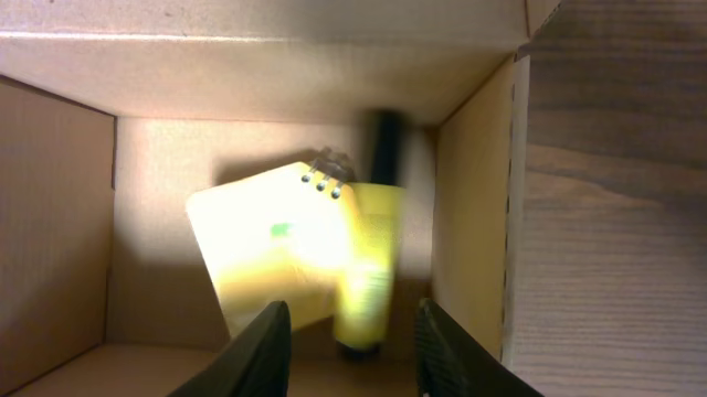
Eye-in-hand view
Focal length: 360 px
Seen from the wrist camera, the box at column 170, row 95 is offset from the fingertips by 0.080 meters to the left.
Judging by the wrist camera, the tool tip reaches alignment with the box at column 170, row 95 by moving up.
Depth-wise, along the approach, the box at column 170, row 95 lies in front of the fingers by 0.091 meters.
